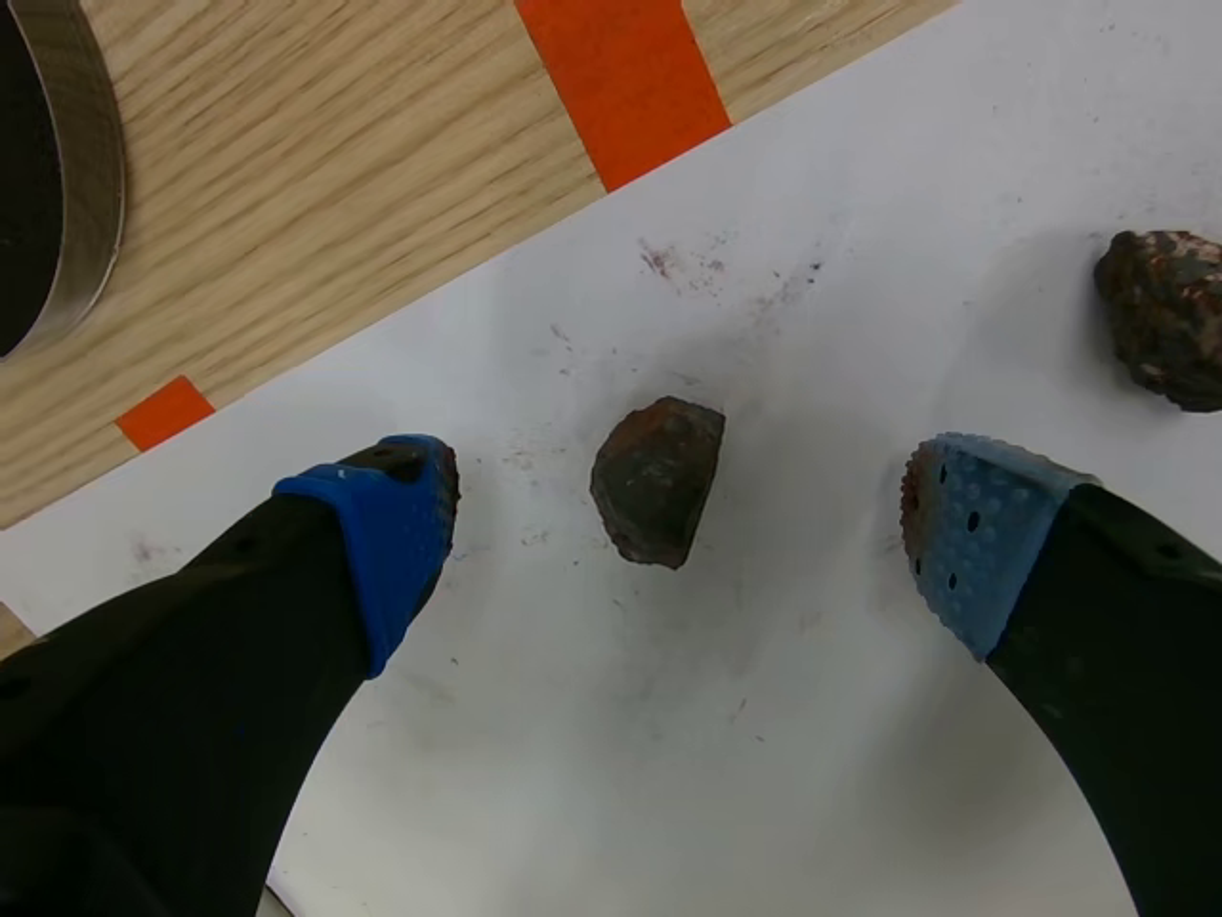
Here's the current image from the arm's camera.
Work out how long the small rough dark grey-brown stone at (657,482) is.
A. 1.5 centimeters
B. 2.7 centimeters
B.
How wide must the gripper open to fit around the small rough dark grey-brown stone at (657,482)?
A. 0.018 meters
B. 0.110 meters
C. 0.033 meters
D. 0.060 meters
A.
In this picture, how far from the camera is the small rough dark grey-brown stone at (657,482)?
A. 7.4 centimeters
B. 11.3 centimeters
B.
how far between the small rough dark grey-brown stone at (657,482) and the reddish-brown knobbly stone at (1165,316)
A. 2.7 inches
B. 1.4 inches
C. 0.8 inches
A.
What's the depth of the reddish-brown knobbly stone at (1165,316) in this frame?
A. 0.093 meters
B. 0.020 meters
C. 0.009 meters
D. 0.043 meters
A.
